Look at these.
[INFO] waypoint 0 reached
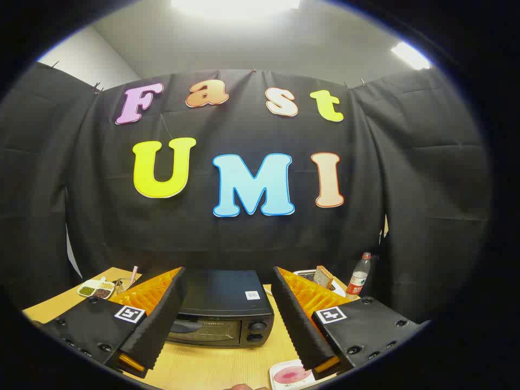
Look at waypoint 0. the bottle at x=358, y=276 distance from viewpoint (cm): 50
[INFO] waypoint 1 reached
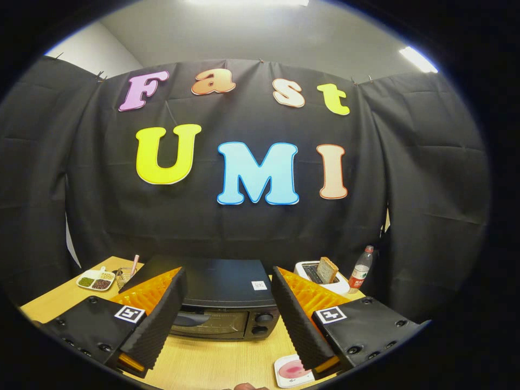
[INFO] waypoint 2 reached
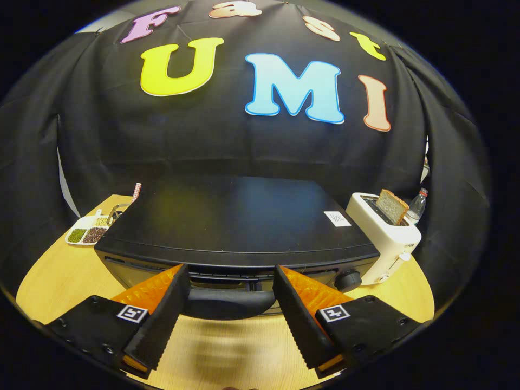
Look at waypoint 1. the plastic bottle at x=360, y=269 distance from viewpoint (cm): 51
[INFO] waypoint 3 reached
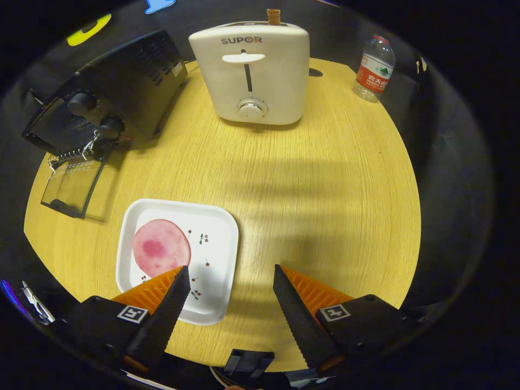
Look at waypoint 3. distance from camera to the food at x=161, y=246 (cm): 17
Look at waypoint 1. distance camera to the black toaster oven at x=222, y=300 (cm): 27
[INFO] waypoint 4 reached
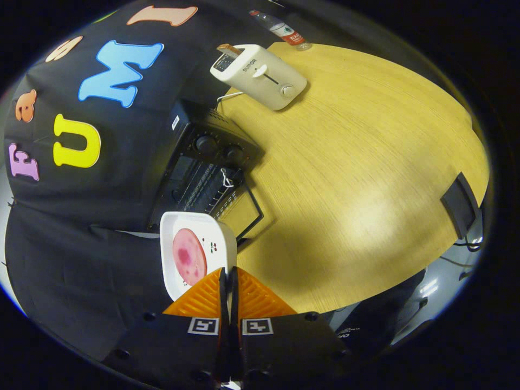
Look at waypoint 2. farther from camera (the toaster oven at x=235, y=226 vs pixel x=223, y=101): pixel x=223, y=101
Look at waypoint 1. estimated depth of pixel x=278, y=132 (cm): 74
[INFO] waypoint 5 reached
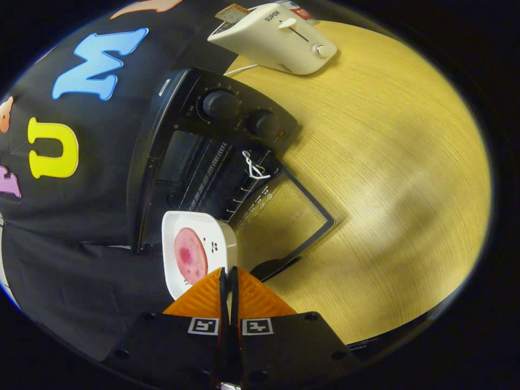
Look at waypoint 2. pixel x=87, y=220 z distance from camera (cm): 32
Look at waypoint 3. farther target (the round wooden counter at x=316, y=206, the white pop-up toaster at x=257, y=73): round wooden counter
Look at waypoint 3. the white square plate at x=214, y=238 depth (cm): 18
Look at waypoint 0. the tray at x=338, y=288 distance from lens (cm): 38
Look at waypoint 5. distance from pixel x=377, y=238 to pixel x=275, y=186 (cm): 17
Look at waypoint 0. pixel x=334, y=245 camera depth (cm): 79
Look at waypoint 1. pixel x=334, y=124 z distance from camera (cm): 79
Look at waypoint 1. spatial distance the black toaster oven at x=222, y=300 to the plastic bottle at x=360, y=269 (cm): 52
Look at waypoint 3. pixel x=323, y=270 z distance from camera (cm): 16
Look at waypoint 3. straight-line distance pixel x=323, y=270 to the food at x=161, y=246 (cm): 19
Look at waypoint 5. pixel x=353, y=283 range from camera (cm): 16
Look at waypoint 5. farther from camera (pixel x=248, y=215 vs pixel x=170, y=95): pixel x=248, y=215
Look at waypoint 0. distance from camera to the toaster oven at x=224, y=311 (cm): 26
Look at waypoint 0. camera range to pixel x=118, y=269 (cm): 55
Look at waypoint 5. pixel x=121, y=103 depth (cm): 36
